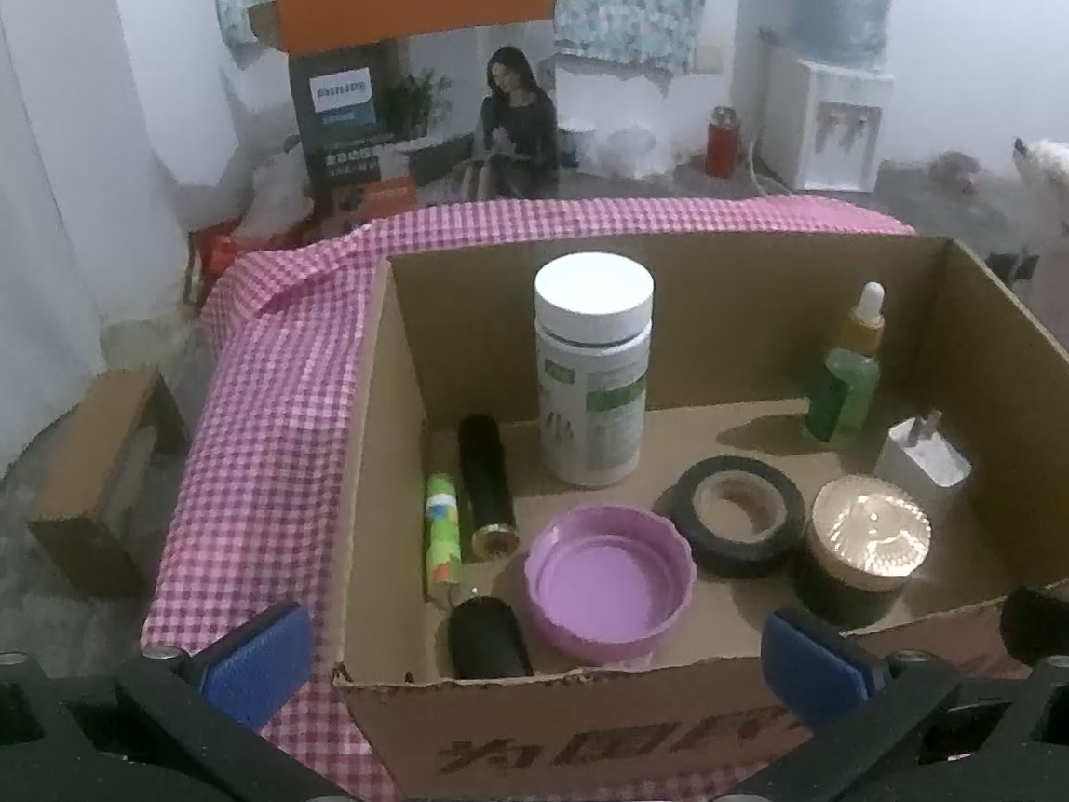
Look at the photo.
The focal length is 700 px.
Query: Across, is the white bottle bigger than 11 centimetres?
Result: no
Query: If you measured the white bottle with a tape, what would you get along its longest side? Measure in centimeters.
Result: 11.5 centimetres
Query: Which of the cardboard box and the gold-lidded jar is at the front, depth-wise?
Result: the cardboard box
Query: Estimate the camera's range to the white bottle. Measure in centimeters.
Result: 30.1 centimetres
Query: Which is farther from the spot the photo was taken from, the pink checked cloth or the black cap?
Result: the pink checked cloth
